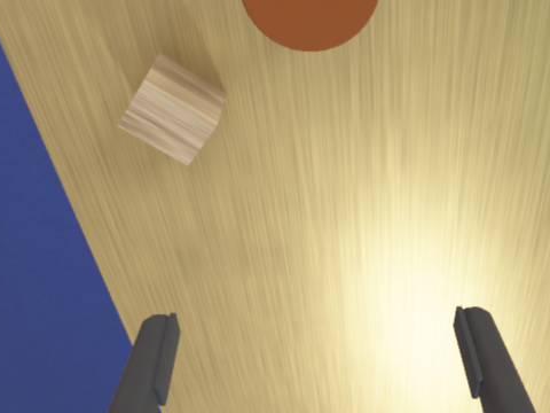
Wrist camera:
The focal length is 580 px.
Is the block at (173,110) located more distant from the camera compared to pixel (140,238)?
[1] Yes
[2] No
[2]
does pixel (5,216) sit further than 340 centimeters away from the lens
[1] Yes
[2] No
[2]
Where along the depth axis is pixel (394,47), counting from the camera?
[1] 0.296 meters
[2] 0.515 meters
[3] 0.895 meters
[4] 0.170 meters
[1]
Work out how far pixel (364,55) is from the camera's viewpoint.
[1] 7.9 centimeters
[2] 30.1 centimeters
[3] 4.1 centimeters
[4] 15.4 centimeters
[2]
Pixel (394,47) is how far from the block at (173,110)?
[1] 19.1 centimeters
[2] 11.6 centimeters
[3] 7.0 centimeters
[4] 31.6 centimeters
[2]
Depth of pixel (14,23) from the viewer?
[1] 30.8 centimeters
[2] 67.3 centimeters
[1]
